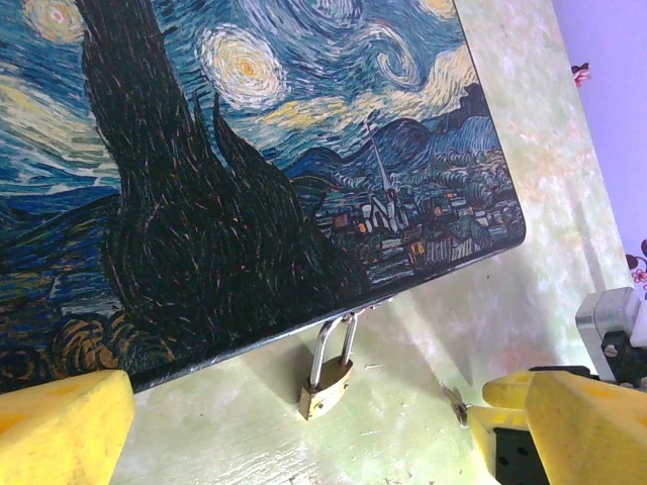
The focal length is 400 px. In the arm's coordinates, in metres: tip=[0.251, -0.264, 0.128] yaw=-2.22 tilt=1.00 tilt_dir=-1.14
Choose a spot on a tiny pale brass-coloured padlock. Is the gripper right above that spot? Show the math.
Tiny pale brass-coloured padlock: pixel (321, 391)
Where the gripper would land: (266, 367)
Offset right in the picture ~ 0.062 m
Offset up in the picture ~ -0.009 m
Picture right, in the arm's axes = (cos(yaw), sin(yaw)) = (cos(-2.22), sin(-2.22)) = (-0.605, -0.797)
Picture up, in the arm's axes = (-sin(yaw), cos(yaw)) = (0.797, -0.605)
Move = offset right * picture right + offset up * picture up = 0.062 * (-0.605, -0.797) + (-0.009) * (0.797, -0.605) = (-0.045, -0.044) m
Goal = tip + move = (0.251, -0.264) + (-0.045, -0.044) = (0.206, -0.308) m
Length of the move = sqrt((-0.045)**2 + (-0.044)**2) = 0.063 m
Lined up (within 0.02 m)? 0.063 >= 0.02, so no
